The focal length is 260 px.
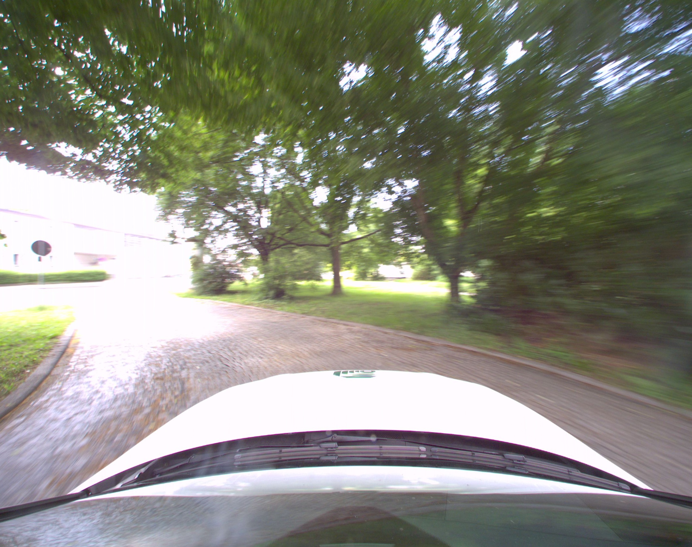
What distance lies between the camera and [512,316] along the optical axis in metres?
6.54

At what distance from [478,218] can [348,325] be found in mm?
4240

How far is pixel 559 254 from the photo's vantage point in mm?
4750

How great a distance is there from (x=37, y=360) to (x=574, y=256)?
9359 millimetres

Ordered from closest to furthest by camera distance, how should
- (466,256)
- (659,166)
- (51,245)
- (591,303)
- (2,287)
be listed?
1. (659,166)
2. (591,303)
3. (466,256)
4. (51,245)
5. (2,287)

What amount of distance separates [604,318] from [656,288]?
76 cm

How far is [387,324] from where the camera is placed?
6.82 metres

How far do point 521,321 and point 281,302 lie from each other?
30.8ft

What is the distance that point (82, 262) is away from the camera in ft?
133

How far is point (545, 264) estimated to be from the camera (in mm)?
4891

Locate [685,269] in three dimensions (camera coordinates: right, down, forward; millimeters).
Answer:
(4406, -29, 3412)

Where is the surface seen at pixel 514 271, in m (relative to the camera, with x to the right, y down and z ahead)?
(3.61, -0.01, 5.72)

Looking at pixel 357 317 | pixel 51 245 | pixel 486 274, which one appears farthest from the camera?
pixel 51 245

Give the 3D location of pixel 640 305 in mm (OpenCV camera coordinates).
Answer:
(4450, 507, 3973)

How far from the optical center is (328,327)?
7.04 m

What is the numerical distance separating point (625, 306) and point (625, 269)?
0.54 m

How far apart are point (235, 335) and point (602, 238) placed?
25.7 feet

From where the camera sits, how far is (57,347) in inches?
214

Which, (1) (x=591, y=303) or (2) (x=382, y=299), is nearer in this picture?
(1) (x=591, y=303)

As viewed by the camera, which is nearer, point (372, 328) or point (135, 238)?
point (372, 328)

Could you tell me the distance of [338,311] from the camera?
9171mm

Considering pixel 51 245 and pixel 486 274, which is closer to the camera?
pixel 486 274

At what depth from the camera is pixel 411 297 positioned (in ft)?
49.4
